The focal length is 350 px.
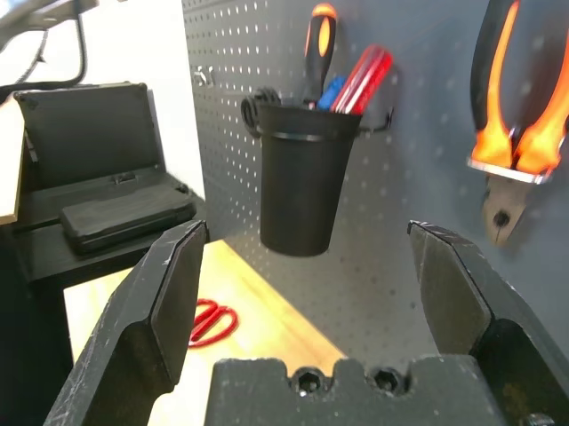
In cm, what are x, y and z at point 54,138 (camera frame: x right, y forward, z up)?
(-82.6, 127.5, 26.6)

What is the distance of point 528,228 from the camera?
227 mm

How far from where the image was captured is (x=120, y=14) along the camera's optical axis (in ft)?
4.100

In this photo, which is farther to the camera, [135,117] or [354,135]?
[135,117]

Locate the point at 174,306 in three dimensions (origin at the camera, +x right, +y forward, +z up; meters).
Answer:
(-0.029, 0.095, -0.026)

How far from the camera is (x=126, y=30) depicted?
50.23 inches

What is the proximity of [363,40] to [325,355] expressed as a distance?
0.361 m

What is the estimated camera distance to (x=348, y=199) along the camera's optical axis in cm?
36.7

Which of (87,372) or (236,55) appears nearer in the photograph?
(87,372)

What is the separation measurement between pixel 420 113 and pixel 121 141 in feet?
4.463

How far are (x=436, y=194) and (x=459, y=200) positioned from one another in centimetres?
1.9

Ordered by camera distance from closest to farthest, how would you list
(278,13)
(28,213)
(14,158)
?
(278,13)
(14,158)
(28,213)

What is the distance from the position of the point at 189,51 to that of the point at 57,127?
2.997ft

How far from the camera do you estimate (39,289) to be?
0.796 metres

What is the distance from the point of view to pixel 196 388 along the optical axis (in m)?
0.405

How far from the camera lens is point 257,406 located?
0.053m

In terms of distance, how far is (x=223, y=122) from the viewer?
22.86 inches

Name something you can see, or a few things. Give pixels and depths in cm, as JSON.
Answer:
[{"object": "cup", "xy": [302, 186], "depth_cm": 26.8}]
